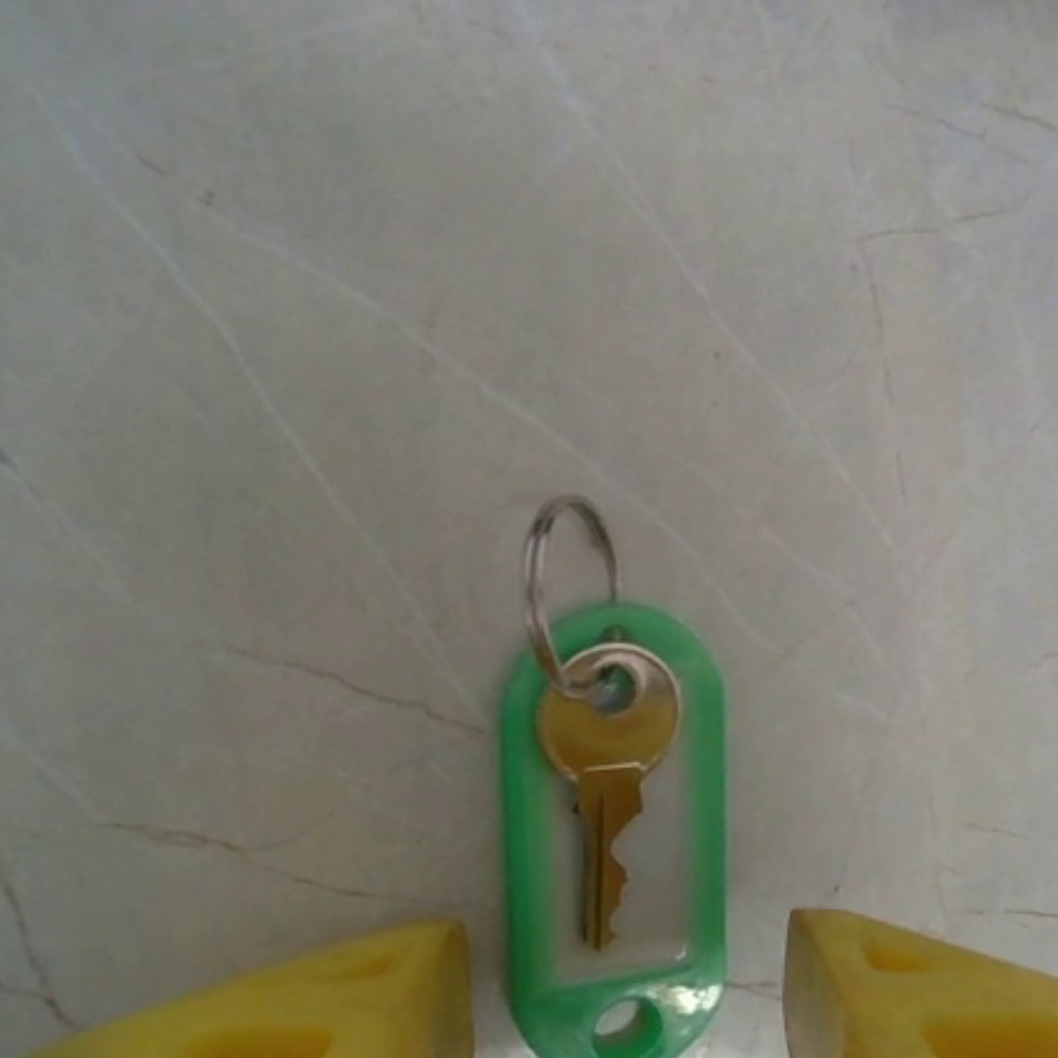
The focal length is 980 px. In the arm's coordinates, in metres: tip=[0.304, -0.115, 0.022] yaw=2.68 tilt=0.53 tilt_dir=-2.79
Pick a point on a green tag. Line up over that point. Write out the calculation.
Green tag: pixel (607, 1014)
Spot straight below the gripper: (607, 943)
Gap right in the image ~ 0.000 m
Gap up in the image ~ -0.008 m
Image right, in the arm's axes = (cos(yaw), sin(yaw)) = (cos(2.68), sin(2.68)) = (-0.895, 0.445)
Image up, in the arm's axes = (-sin(yaw), cos(yaw)) = (-0.445, -0.895)
Move = gap right * image right + gap up * image up = 0.000 * (-0.895, 0.445) + (-0.008) * (-0.445, -0.895) = (0.004, 0.007) m
Goal = tip + move = (0.304, -0.115) + (0.004, 0.007) = (0.308, -0.108) m
Distance to move = sqrt(0.004**2 + 0.007**2) = 0.008 m
Lined up before moving (within 0.02 m)? 0.008 < 0.02, so yes
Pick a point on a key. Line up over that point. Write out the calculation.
Key: pixel (607, 746)
Spot straight below the gripper: (607, 943)
Gap right in the image ~ 0.000 m
Gap up in the image ~ 0.021 m
Image right, in the arm's axes = (cos(yaw), sin(yaw)) = (cos(2.68), sin(2.68)) = (-0.895, 0.445)
Image up, in the arm's axes = (-sin(yaw), cos(yaw)) = (-0.445, -0.895)
Move = gap right * image right + gap up * image up = 0.000 * (-0.895, 0.445) + 0.021 * (-0.445, -0.895) = (-0.009, -0.019) m
Goal = tip + move = (0.304, -0.115) + (-0.009, -0.019) = (0.295, -0.134) m
Distance to move = sqrt((-0.009)**2 + (-0.019)**2) = 0.021 m
Lined up before moving (within 0.02 m)? 0.021 >= 0.02, so no
